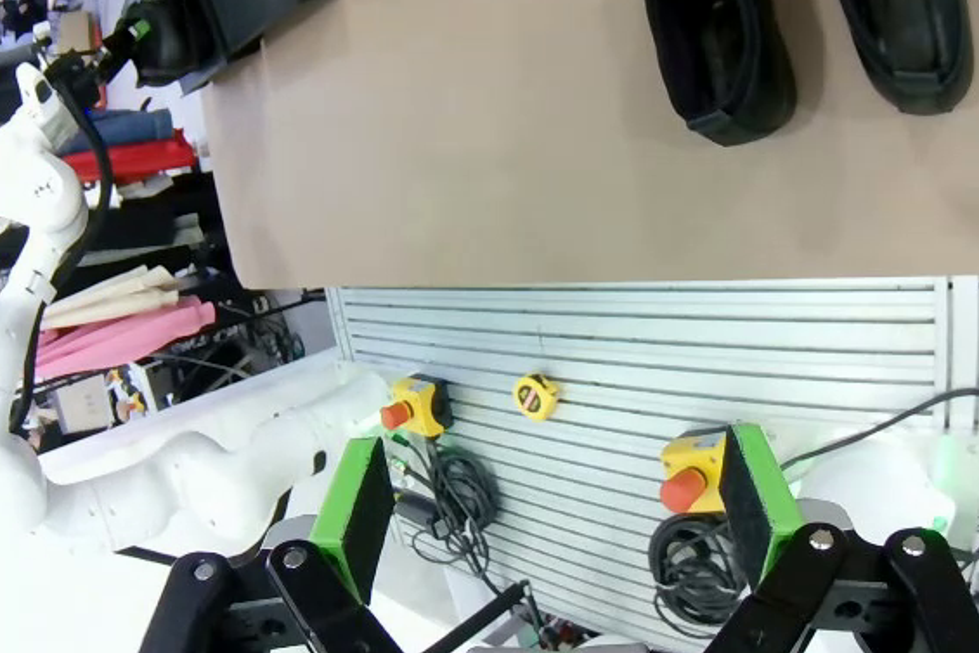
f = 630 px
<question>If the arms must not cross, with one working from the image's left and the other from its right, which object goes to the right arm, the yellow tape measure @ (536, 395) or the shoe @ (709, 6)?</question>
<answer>the shoe</answer>
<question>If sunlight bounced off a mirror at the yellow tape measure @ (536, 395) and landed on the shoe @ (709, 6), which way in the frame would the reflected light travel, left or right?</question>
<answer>right</answer>
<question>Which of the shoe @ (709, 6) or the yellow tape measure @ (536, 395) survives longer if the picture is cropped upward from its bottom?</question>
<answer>the shoe</answer>
